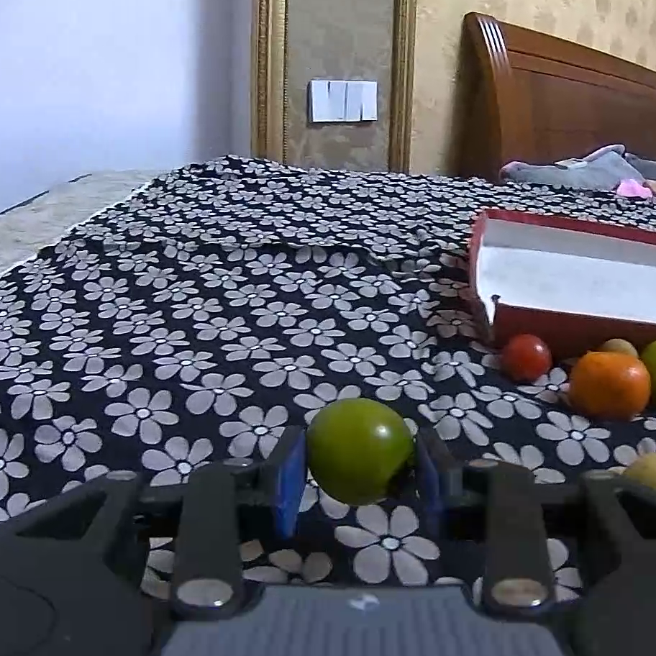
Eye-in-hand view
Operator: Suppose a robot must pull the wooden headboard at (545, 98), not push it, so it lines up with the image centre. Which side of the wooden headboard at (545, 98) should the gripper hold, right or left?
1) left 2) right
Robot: 1) left
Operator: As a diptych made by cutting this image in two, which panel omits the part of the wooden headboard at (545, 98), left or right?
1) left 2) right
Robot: 1) left
